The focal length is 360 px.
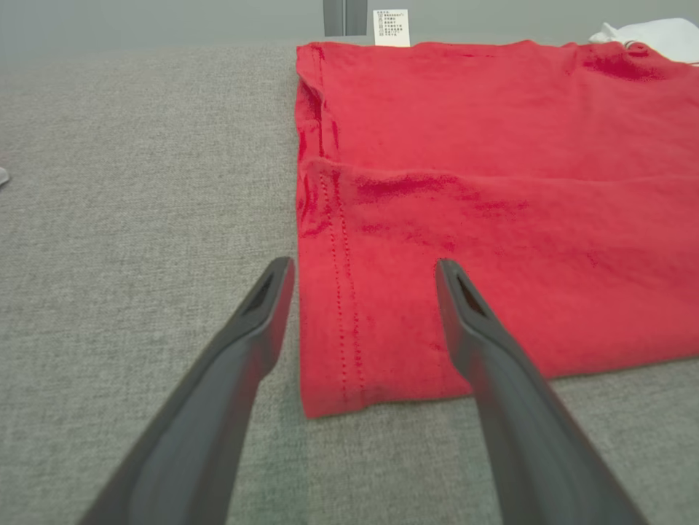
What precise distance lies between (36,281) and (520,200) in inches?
7.88

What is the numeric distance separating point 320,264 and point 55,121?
0.659 ft

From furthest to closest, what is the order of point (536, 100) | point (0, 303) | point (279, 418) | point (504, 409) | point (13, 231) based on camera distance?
point (536, 100) > point (13, 231) > point (0, 303) > point (279, 418) > point (504, 409)

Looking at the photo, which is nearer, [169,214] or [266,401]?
[266,401]

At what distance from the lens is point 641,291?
0.432ft

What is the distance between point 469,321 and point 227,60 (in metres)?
0.27

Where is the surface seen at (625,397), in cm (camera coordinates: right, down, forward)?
(9.1, 4.4, 11.4)

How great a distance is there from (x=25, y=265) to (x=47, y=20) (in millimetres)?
607

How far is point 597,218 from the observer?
146 millimetres

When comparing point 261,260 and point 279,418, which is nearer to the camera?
point 279,418

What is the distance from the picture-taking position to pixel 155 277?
5.49 inches

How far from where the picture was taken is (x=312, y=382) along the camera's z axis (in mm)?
112

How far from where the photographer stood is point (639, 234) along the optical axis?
143 mm

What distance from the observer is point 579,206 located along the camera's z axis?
14.8 centimetres

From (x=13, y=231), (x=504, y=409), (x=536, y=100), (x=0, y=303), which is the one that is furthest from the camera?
(x=536, y=100)

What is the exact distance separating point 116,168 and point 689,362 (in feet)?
0.85

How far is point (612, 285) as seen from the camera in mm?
133

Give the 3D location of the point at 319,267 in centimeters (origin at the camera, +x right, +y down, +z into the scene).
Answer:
(-1.2, 0.2, 13.9)

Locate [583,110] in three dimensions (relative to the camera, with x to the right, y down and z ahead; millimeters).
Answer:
(142, -92, 208)

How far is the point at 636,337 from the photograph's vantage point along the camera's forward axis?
0.12 metres

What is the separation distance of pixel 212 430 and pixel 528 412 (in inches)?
2.17

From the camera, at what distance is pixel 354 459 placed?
10.5 centimetres
